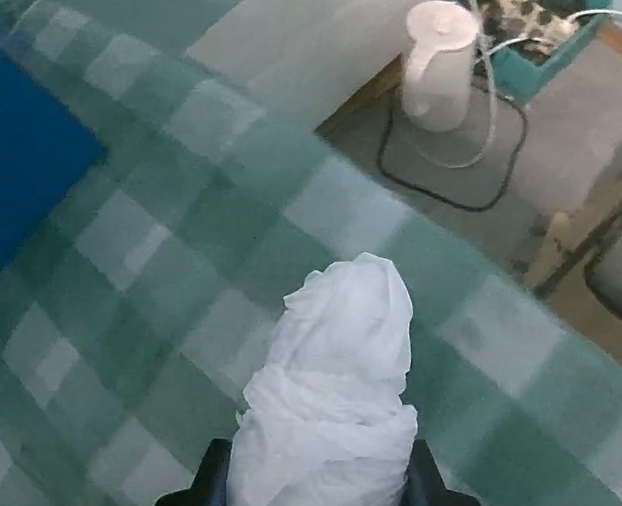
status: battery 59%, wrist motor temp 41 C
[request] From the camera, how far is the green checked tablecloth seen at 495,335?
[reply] The green checked tablecloth seen at 495,335 has a depth from the camera of 5.6 in.
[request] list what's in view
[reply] checked cloth, crumpled white bundle, white jug, teal bin, cables, blue flat item
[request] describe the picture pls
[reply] A crumpled white bundle sits between dark gripper fingers over a green and white checked cloth, with a white jug, cables and a teal bin on the floor beyond.
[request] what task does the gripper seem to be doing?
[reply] holding or moving a crumpled white bundle
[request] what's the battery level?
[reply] The battery is at 59%.
